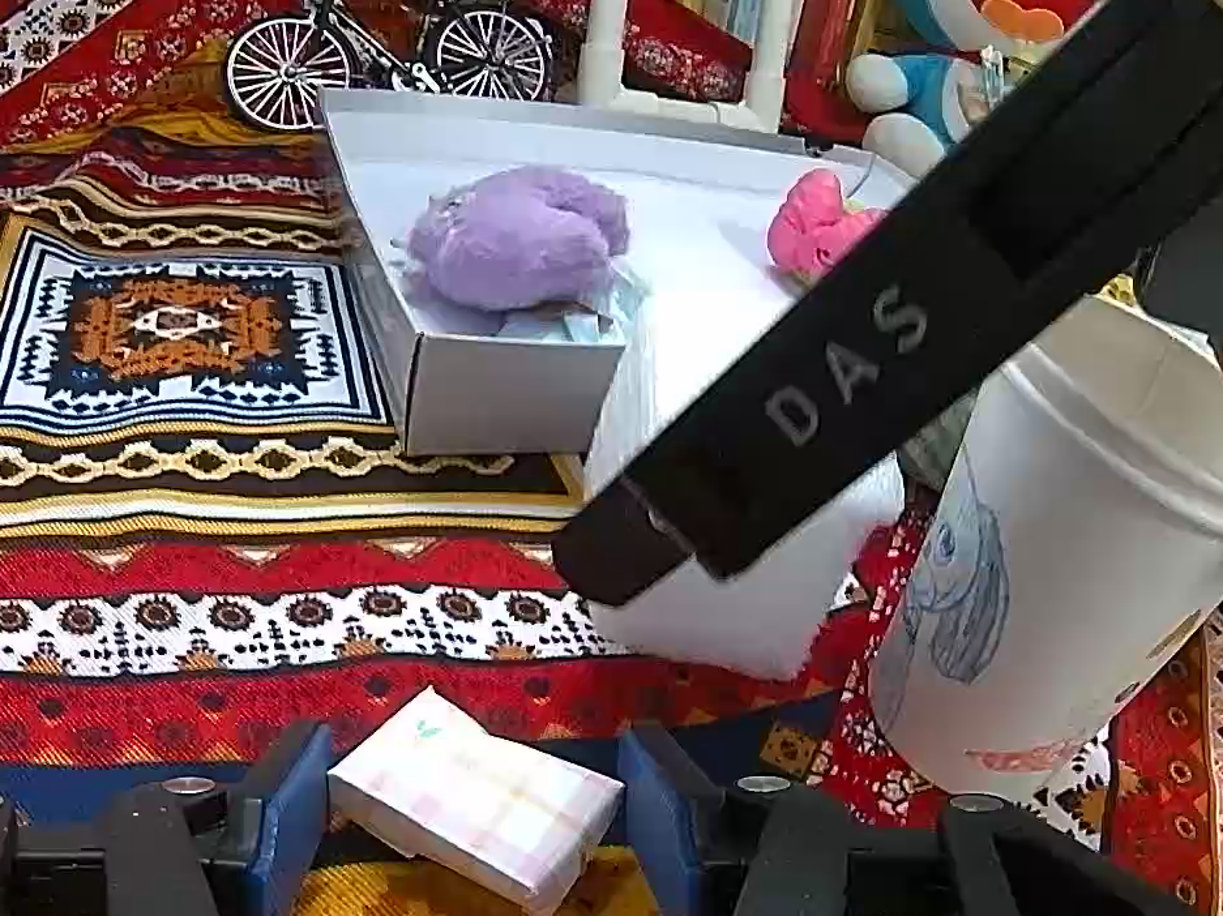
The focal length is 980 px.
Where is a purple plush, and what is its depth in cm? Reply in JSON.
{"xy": [527, 235], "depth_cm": 28.1}
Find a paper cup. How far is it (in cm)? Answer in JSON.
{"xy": [1115, 488], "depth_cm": 13.9}
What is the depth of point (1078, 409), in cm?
14.1
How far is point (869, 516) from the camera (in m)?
0.17
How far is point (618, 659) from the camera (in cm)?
20.7
